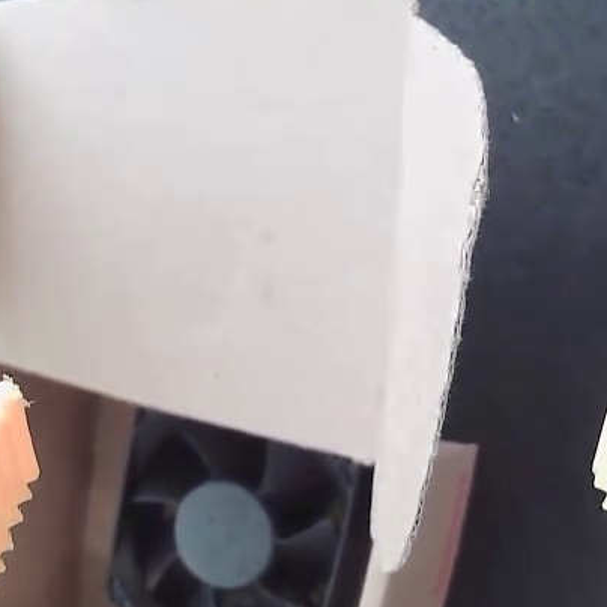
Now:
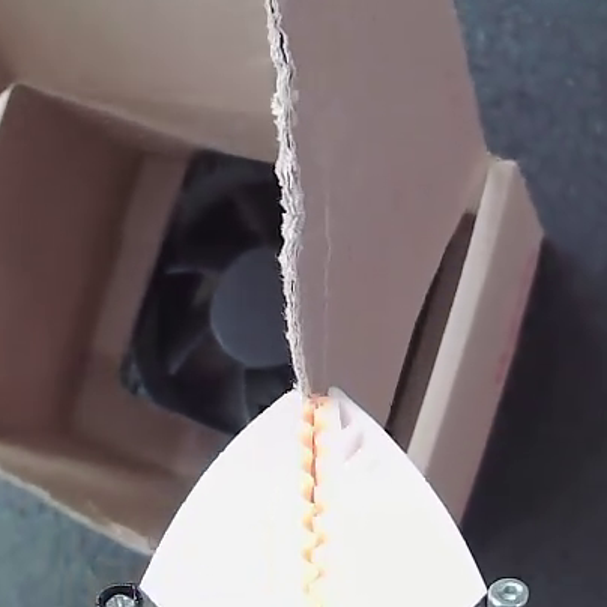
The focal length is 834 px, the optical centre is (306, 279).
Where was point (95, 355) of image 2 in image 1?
[87, 554]
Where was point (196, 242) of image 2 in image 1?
[155, 473]
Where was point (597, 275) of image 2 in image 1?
[530, 473]
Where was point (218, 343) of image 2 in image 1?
[187, 562]
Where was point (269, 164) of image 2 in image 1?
hidden
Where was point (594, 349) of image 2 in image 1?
[529, 541]
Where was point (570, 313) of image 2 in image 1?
[505, 510]
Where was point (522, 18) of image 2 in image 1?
hidden
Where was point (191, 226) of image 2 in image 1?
[149, 457]
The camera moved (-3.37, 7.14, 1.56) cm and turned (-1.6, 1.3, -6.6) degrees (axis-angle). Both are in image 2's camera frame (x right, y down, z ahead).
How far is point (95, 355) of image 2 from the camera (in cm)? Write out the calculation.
Match in image 1: (87, 554)
Lens distortion: too large to triangulate
Depth: about 33.0 cm
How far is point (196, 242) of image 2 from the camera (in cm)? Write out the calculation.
Match in image 1: (155, 473)
Lens distortion: too large to triangulate
Depth: about 29.1 cm
